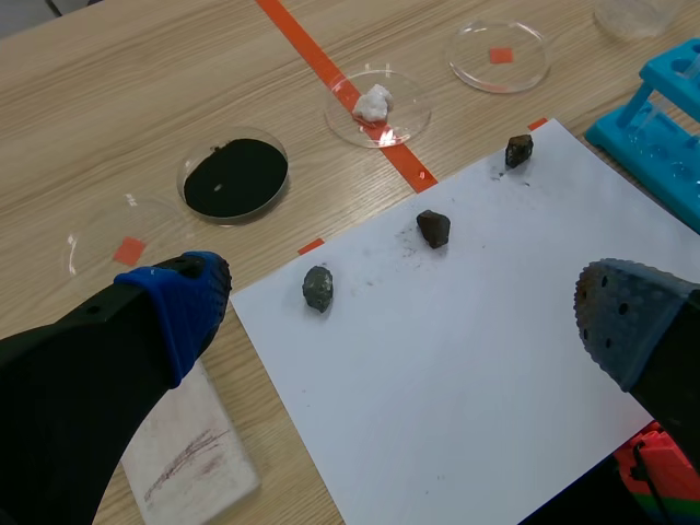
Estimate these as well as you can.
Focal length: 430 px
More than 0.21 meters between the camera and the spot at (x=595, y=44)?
yes
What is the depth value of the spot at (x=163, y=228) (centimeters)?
32.7 centimeters
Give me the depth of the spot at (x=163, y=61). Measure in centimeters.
40.9 centimeters
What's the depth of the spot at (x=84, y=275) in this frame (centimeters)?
31.3 centimeters
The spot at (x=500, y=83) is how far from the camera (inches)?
14.8 inches
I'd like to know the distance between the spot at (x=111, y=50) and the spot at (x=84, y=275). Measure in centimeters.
24.8 centimeters
